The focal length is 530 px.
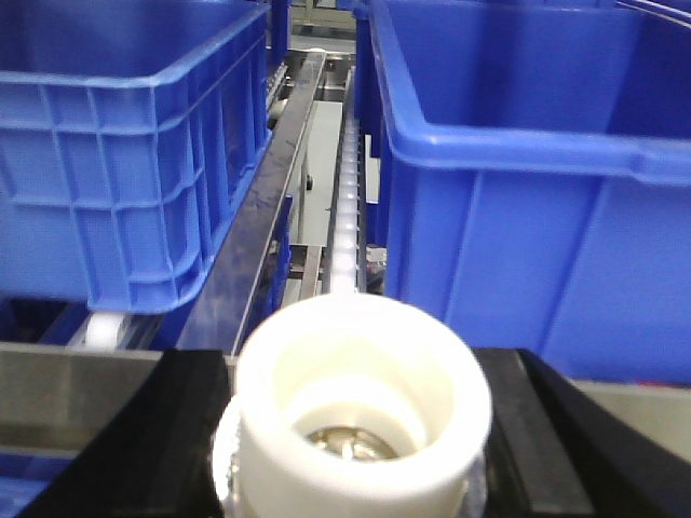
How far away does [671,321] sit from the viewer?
13.03 inches

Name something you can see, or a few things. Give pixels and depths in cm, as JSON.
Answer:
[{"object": "roller track", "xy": [346, 216], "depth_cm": 51.2}]

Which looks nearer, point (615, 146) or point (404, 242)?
point (615, 146)

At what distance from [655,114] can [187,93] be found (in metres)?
0.53

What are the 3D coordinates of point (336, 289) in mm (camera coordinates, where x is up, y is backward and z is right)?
(-39, -424, -6)

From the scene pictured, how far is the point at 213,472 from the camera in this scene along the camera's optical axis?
0.292 feet

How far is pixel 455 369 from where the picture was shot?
8.9cm

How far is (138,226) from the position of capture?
36.3 cm

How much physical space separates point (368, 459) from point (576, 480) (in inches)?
1.43

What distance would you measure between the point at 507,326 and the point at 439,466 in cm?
28.0

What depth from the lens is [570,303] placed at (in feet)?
1.07

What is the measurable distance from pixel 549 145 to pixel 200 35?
0.55 meters

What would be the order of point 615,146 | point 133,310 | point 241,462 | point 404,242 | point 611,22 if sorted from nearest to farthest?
point 241,462 → point 615,146 → point 404,242 → point 133,310 → point 611,22

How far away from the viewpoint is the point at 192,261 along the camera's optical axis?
15.61 inches

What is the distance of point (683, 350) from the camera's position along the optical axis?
1.128ft

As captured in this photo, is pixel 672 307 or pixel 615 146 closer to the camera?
pixel 615 146

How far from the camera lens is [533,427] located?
8.3 centimetres

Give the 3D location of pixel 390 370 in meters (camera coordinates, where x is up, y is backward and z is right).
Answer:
(-0.024, -0.099, 0.009)
